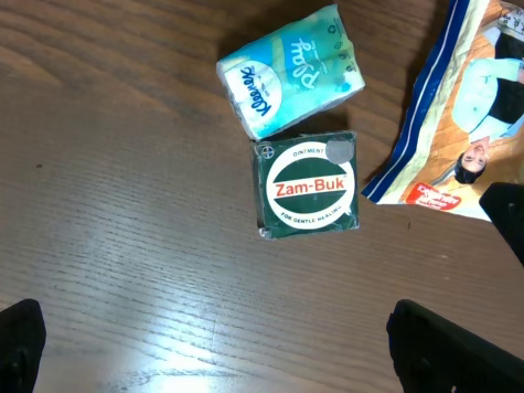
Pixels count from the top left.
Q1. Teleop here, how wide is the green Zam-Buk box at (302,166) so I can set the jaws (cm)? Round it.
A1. It measures about 6 centimetres.

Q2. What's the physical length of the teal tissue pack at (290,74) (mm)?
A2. Best guess, 75 millimetres.

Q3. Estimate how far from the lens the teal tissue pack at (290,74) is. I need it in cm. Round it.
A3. It's 20 centimetres away.

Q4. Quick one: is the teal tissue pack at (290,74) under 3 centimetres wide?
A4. no

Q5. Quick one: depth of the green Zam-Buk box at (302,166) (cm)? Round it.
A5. 22 centimetres or so.

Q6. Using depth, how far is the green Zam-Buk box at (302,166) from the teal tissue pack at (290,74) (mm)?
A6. 55 millimetres or so.

